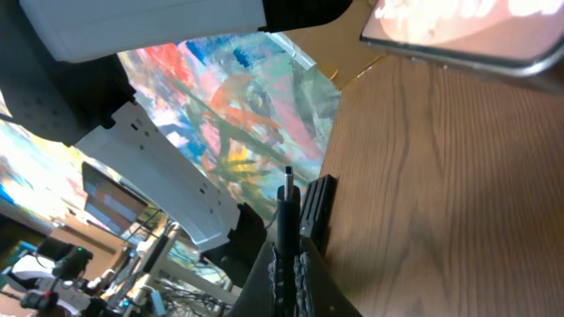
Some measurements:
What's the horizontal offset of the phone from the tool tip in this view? Right: 3.7 cm
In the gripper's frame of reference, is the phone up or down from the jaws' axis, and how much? Up: 6.9 cm
